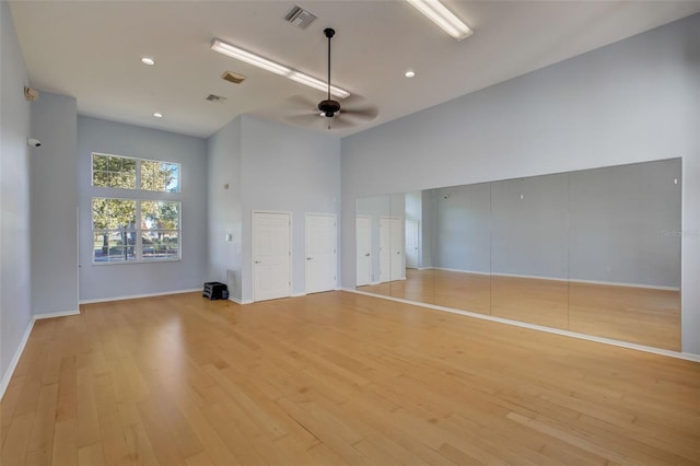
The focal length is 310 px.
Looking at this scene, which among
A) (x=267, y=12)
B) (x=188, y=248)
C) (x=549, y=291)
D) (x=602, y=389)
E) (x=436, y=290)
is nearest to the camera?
(x=602, y=389)

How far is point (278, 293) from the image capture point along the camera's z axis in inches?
285

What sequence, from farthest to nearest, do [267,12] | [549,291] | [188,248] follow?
[188,248] → [549,291] → [267,12]

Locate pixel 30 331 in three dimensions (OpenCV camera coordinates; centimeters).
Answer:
(-487, 151, 479)

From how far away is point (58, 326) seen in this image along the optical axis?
5.13 meters

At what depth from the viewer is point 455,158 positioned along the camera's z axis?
5.96m

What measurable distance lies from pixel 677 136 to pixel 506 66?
2293 mm

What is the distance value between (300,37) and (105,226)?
6.25 metres

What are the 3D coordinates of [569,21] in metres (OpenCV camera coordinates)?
(2.63, -2.54, 3.78)

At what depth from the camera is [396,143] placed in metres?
7.05

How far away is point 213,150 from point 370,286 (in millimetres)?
5270

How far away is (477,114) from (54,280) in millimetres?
8192

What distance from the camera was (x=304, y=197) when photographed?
7.80 meters

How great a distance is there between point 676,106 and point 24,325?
9.05 m

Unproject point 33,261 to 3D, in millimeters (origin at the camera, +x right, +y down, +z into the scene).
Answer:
(-5441, 498, 5402)

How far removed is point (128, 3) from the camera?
11.2 ft

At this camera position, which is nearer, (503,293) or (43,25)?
(43,25)

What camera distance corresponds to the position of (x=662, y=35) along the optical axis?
3.87 metres

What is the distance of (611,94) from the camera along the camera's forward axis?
424cm

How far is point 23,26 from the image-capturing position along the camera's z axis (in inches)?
150

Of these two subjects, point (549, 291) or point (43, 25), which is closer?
point (43, 25)

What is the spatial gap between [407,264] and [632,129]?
176 inches

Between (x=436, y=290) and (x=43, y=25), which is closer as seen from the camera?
(x=43, y=25)
